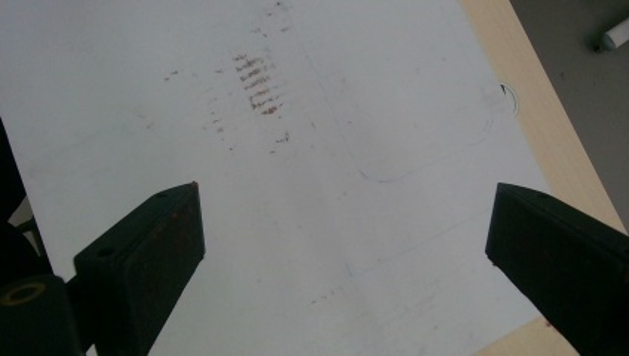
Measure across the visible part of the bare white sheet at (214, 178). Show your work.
Physical size ≈ 54.7 cm
Opposite edges: (24, 178), (543, 178)
Size in the image = 543 - 24 = 519 px
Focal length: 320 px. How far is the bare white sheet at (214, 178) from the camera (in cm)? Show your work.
Distance = focal length × physical size / size in the image = 320 × 54.7 / 519 = 33.7 cm
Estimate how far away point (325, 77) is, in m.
0.353
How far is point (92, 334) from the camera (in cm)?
6.2
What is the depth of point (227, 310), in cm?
30.7
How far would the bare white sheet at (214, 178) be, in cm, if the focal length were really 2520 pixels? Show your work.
Distance = focal length × physical size / size in the image = 2520 × 54.7 / 519 = 265.6 cm
